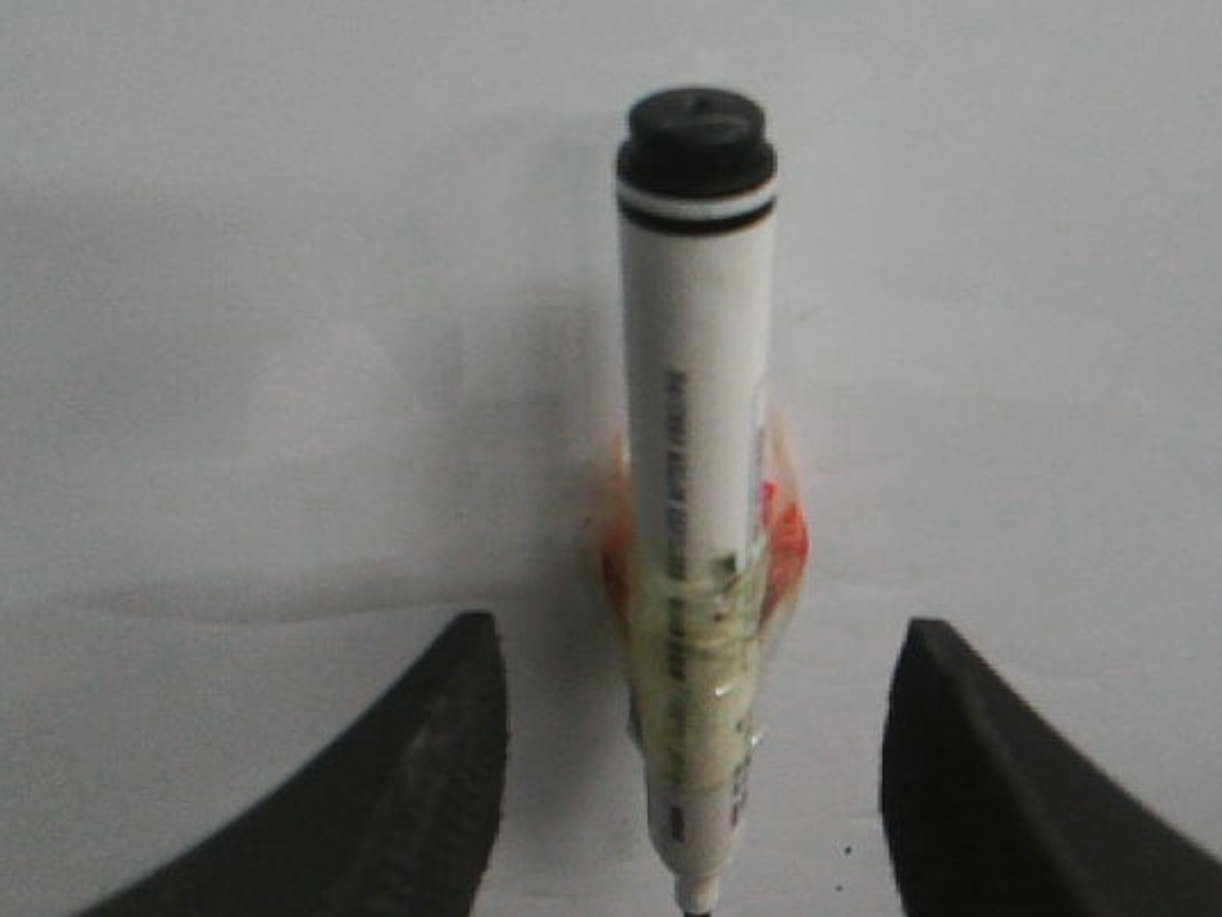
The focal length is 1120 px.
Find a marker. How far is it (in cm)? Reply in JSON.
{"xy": [696, 158], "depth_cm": 10.6}
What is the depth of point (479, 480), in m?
0.144
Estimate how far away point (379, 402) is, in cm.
13.4
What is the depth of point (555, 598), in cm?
16.0
